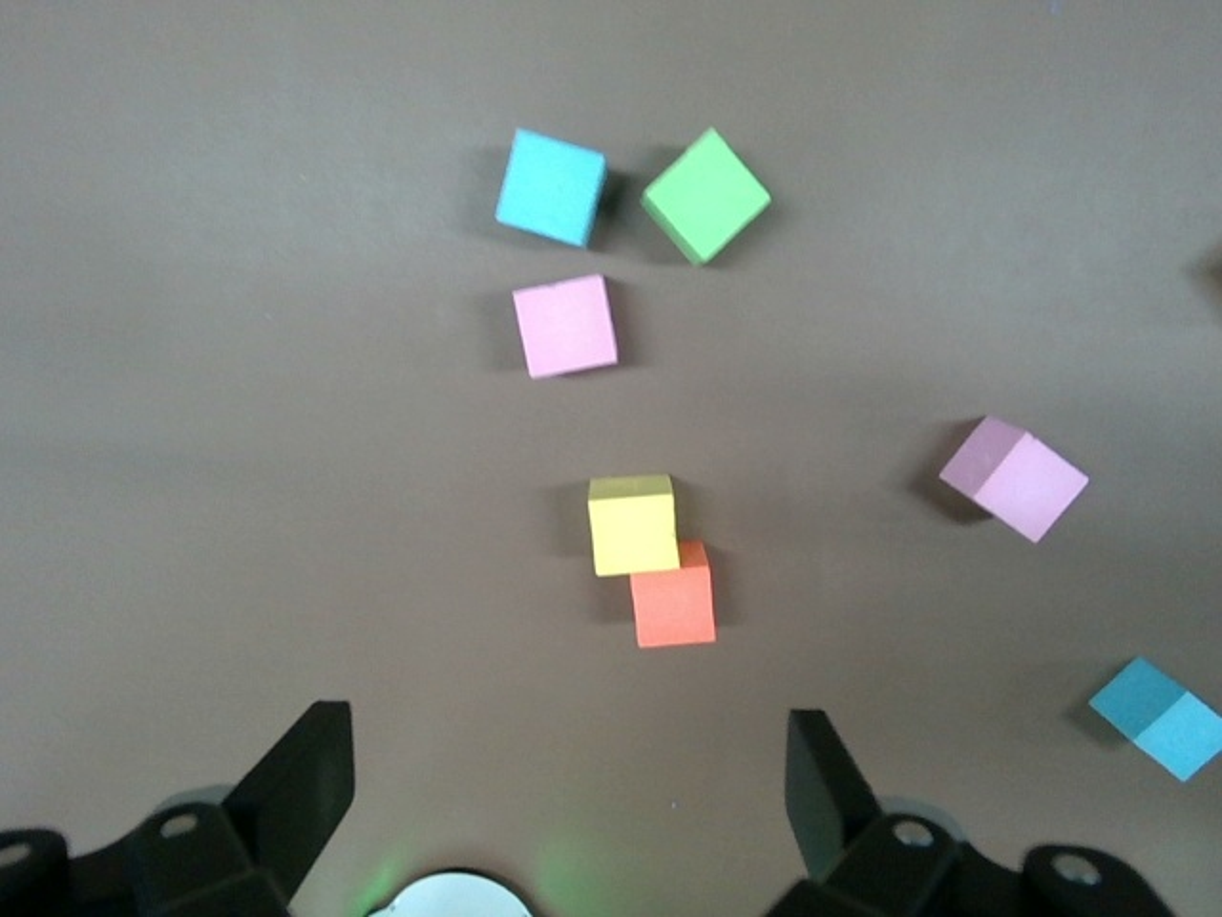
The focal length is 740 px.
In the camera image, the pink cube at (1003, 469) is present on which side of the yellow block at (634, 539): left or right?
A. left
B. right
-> B. right
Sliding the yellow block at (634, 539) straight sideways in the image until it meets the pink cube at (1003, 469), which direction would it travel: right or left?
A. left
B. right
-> B. right
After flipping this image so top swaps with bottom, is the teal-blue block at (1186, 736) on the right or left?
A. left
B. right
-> B. right
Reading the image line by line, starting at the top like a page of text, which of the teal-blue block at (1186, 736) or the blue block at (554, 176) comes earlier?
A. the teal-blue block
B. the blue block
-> B. the blue block
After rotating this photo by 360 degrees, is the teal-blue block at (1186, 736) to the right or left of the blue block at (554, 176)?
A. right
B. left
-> A. right
